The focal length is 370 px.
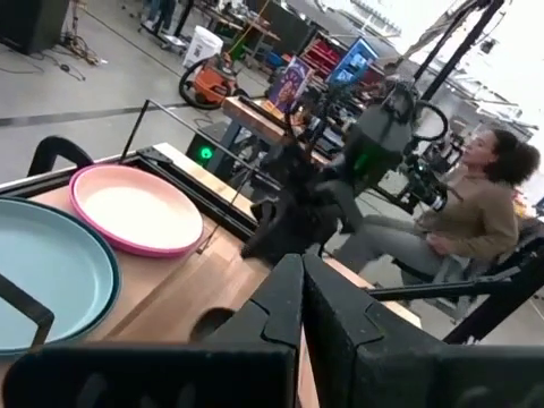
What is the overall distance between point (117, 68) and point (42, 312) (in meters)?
4.301

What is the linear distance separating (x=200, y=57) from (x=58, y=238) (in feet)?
15.826

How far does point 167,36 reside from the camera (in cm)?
508.5

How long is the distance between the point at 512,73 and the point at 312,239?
16.258 ft

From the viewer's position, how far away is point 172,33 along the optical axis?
16.638ft

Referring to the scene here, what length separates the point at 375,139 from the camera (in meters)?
0.400

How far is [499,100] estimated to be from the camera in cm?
434.4

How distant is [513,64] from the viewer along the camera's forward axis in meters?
4.215

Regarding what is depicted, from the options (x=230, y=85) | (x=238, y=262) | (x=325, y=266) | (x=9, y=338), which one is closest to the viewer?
(x=325, y=266)

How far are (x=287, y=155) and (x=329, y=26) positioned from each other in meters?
4.577

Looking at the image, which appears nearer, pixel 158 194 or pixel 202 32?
pixel 158 194

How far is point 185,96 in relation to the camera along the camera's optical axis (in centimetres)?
442.0

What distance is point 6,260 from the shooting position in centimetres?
35.0

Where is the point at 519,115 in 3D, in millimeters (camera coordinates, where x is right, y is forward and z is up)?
(2919, 4300, 1049)

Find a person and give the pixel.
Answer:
[468, 210]

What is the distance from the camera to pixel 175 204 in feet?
1.917

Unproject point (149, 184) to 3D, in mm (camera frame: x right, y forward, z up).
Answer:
(-201, 598, 32)

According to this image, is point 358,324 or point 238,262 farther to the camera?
point 238,262
